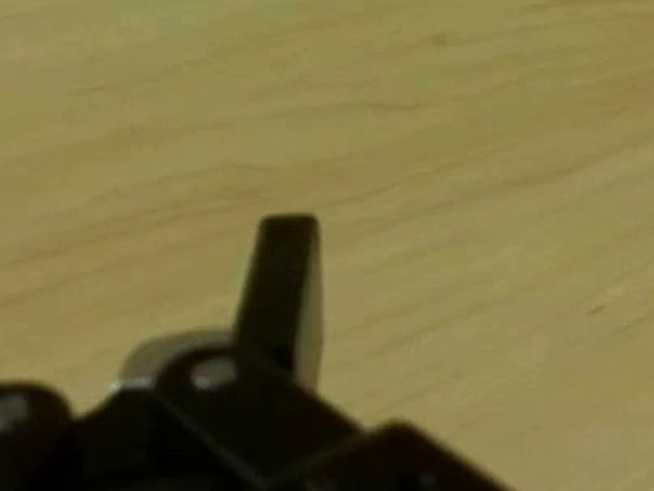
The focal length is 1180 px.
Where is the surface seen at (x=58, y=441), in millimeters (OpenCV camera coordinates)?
(-24, 17, 110)

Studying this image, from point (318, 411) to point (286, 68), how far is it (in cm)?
20.0

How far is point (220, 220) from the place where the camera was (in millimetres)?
280

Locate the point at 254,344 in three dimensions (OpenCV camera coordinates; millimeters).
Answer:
(-7, 10, 127)

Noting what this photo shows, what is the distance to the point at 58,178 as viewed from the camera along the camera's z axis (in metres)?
0.268

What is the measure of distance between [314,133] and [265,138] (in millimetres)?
13

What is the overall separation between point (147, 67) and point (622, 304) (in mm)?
141

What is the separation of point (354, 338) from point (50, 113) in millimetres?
87

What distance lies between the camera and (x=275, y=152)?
293 millimetres

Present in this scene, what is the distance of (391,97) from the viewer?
1.024 feet

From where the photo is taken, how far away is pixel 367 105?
30.8 cm

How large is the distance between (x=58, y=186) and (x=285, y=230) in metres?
0.127

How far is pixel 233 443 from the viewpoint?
0.355 ft

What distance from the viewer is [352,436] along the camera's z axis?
4.03 inches

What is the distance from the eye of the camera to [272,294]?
0.446ft

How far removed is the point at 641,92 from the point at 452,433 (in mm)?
129

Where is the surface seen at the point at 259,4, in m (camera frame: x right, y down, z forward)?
(-0.017, -0.063, 0.305)

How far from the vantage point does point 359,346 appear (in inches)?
11.17

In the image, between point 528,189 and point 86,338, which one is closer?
point 86,338
